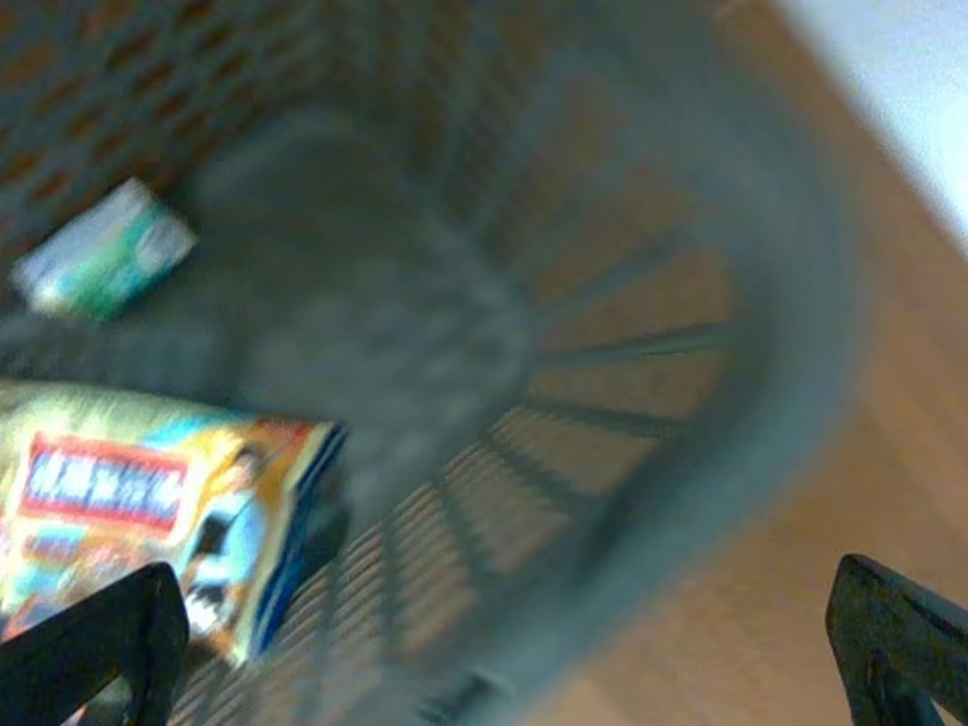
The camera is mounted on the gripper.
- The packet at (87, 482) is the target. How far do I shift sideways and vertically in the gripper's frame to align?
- left: 23 cm, down: 14 cm
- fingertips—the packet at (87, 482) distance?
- 34 cm
